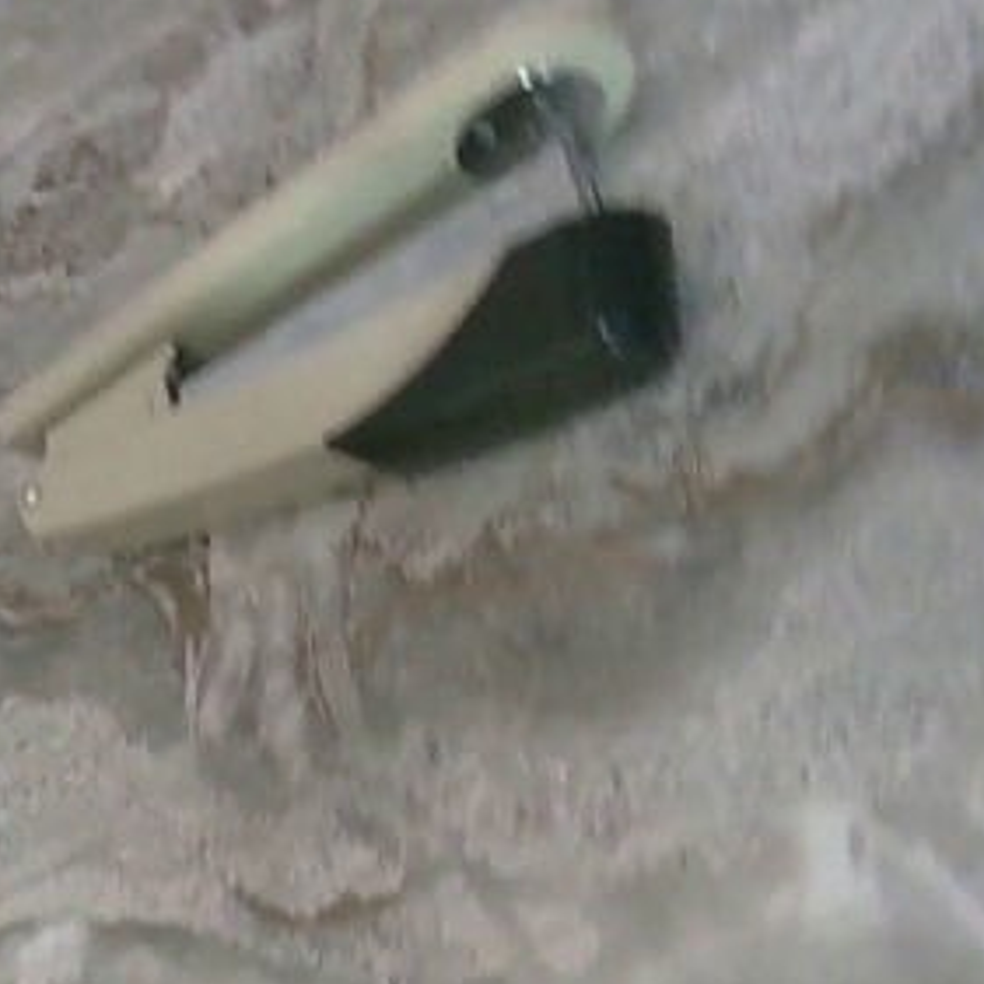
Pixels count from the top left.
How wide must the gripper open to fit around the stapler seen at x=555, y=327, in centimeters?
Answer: Approximately 5.9 centimeters
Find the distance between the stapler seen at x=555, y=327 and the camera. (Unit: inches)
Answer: Approximately 8.8 inches
